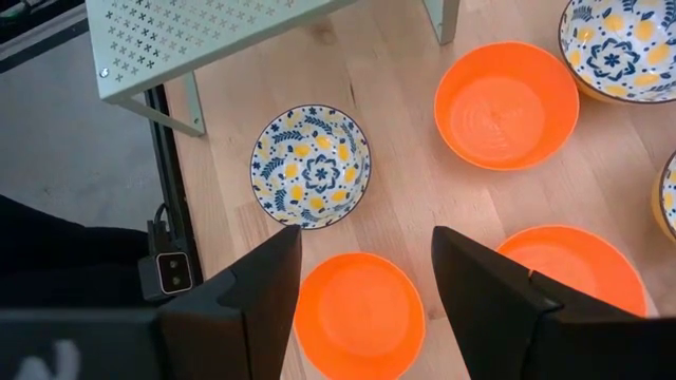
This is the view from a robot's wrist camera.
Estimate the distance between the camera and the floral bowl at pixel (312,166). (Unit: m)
~0.38 meters
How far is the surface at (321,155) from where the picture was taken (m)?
~0.38 meters
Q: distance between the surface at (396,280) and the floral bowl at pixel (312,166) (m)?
~0.15 meters
